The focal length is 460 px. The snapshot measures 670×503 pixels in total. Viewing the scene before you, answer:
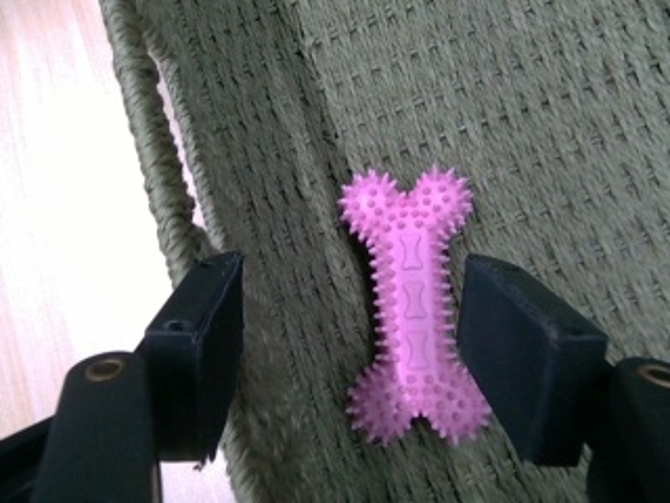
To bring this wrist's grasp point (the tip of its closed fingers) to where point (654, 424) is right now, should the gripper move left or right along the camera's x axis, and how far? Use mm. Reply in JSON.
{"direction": "right", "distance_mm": 38}

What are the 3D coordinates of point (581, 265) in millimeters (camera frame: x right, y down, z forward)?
(113, 6, 216)

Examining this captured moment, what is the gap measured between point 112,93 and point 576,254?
0.257 metres

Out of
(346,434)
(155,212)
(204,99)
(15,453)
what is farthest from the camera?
(204,99)

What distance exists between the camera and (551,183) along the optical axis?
0.222 metres

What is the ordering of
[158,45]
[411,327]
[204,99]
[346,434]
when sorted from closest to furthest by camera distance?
[158,45]
[411,327]
[346,434]
[204,99]

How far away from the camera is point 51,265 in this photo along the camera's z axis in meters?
0.240

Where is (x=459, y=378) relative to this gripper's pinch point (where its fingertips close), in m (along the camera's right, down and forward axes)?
(0.048, 0.045, 0.075)

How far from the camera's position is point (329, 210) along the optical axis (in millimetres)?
227

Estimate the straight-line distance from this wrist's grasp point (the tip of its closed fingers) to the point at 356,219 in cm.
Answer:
8.9

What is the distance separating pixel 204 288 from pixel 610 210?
0.672ft

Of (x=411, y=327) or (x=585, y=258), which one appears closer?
(x=411, y=327)

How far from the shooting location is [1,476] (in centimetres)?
5.8

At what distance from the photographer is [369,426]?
188 millimetres

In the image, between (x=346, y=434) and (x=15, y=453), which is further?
(x=346, y=434)

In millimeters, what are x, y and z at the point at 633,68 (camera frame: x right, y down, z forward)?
(142, -88, 226)

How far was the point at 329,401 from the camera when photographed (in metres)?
0.214

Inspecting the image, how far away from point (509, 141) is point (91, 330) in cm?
23.4

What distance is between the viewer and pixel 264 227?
22.8cm

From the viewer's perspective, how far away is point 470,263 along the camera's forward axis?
103mm

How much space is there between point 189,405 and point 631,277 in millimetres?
212

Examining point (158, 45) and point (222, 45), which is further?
point (222, 45)

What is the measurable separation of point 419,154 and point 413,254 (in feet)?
0.200

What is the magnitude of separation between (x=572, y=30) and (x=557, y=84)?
2.9 centimetres

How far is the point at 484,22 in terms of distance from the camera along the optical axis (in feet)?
0.770

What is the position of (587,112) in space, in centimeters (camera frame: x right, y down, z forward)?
(12.1, -6.7, 22.5)

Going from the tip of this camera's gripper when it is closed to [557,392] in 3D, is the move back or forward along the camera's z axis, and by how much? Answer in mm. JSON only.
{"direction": "back", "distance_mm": 40}
